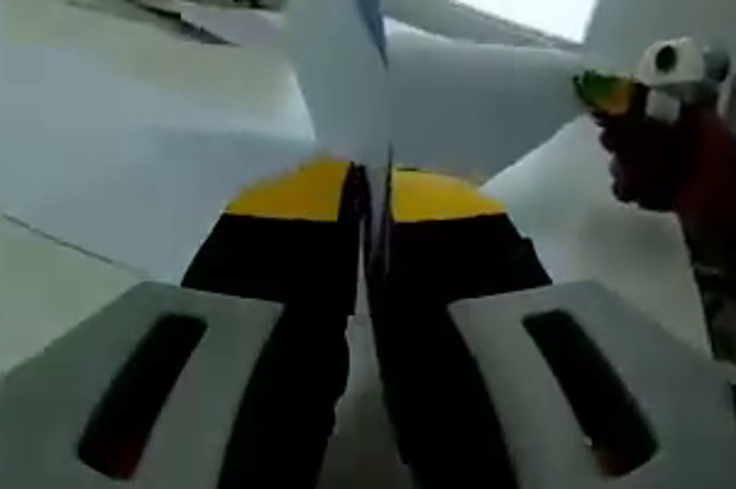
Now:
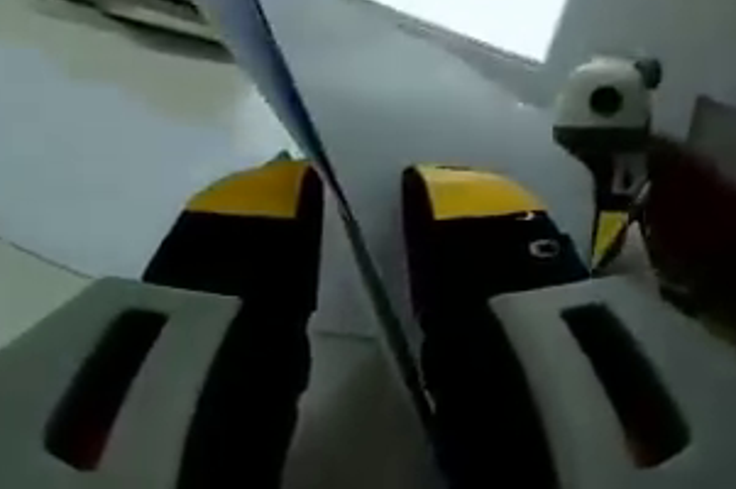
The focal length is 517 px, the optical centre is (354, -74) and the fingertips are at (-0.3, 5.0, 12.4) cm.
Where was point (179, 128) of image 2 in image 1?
[219, 117]
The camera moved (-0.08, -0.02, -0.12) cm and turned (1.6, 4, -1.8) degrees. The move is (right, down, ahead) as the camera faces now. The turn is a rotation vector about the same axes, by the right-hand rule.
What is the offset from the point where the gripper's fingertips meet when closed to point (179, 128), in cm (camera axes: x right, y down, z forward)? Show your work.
Match in image 1: (219, 117)
Lens distortion: too large to triangulate
Depth ≈ 33.3 cm
Right of the camera ≈ -12.4 cm
Down from the camera ≈ 14.4 cm
Offset = (right, down, depth) - fingertips = (-12.4, 14.4, 33.3) - (-0.3, 5.0, 12.4) = (-12.1, 9.4, 20.9) cm
If I closed now, would that point be between the fingertips? no
